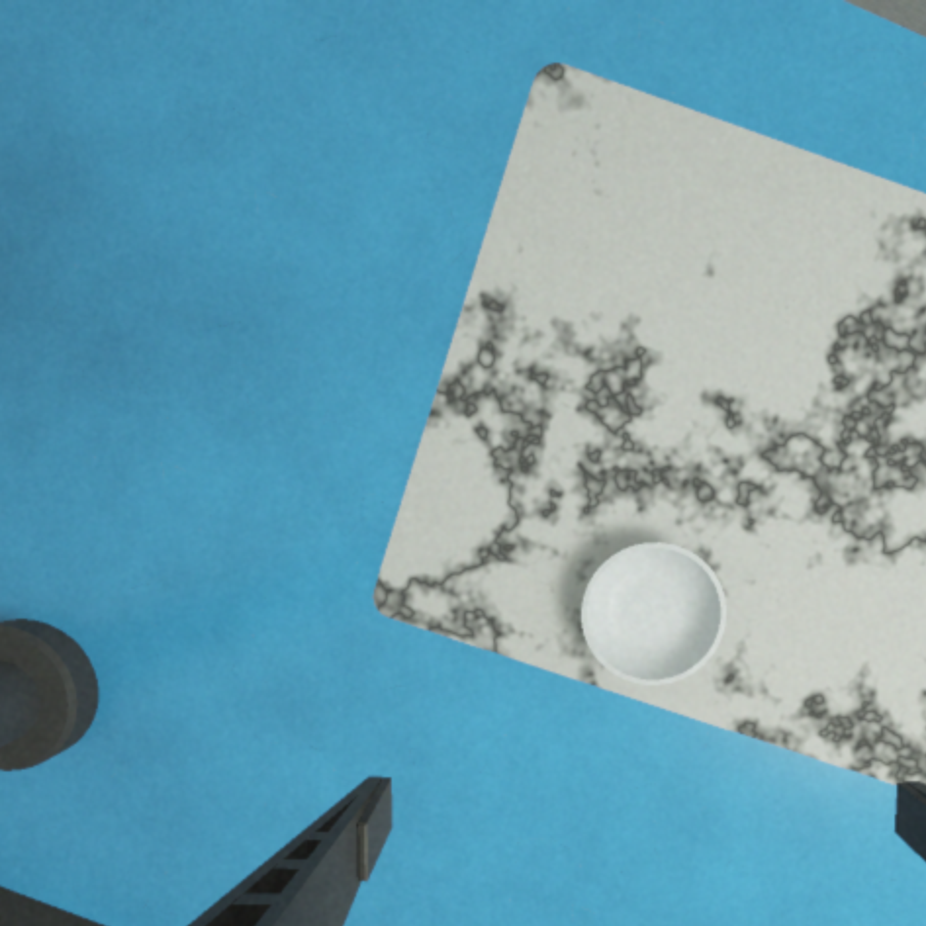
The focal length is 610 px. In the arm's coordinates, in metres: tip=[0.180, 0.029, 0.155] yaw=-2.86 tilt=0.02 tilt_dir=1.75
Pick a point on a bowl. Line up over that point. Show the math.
Bowl: pixel (654, 613)
Spot straight below the gripper: (576, 589)
Error right in the image: about 0.047 m
Error up in the image: about -0.015 m
Image right, in the arm's axes = (cos(yaw), sin(yaw)) = (cos(-2.86), sin(-2.86)) = (-0.961, -0.278)
Image up, in the arm's axes = (-sin(yaw), cos(yaw)) = (0.278, -0.961)
Move = error right * image right + error up * image up = 0.047 * (-0.961, -0.278) + (-0.015) * (0.278, -0.961) = (-0.049, 0.001) m
Target = tip + move = (0.180, 0.029) + (-0.049, 0.001) = (0.131, 0.030) m
Distance to move = sqrt((-0.049)^2 + 0.001^2) = 0.049 m
Already lined up (within 0.02 m)? 0.049 >= 0.02, so no
